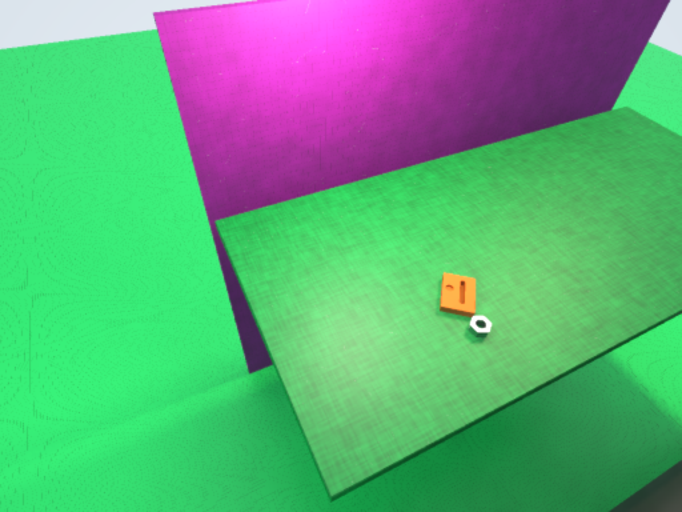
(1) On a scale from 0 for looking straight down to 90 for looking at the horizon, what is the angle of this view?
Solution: 43°.
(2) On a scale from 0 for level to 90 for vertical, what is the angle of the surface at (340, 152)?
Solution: 90°.
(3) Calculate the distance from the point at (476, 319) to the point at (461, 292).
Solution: 3.4 inches.
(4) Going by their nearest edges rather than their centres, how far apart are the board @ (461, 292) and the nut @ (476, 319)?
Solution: 0.4 inches.
